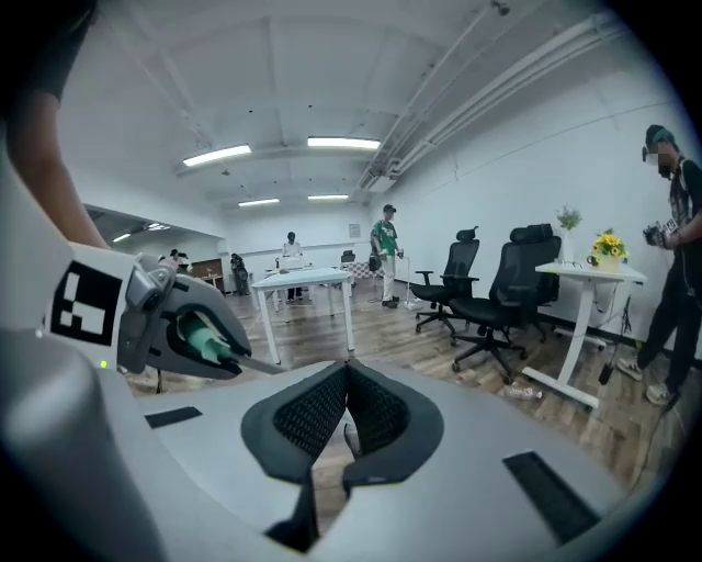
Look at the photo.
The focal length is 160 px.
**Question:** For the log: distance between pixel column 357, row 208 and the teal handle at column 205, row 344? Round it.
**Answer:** 662 cm

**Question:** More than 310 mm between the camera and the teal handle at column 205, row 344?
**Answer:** no

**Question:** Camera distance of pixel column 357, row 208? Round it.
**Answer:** 611 cm

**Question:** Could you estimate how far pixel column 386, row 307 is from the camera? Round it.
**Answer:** 266 cm

